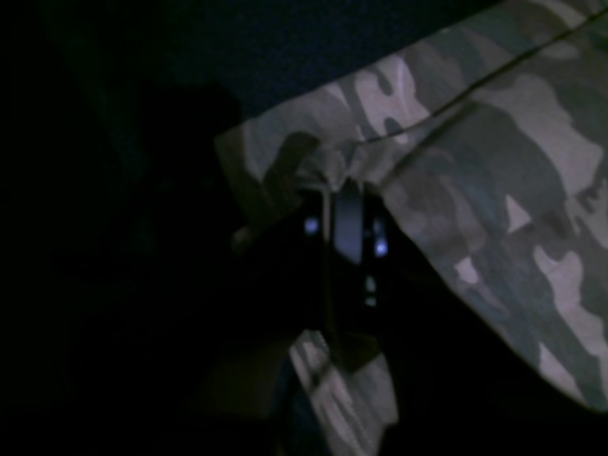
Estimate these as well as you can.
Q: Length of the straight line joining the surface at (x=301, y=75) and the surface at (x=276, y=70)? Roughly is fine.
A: Straight line: 11 mm.
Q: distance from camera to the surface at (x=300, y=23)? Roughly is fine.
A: Somewhere near 153 mm.
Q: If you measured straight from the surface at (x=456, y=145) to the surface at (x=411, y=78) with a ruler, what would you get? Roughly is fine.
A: Straight line: 37 mm.
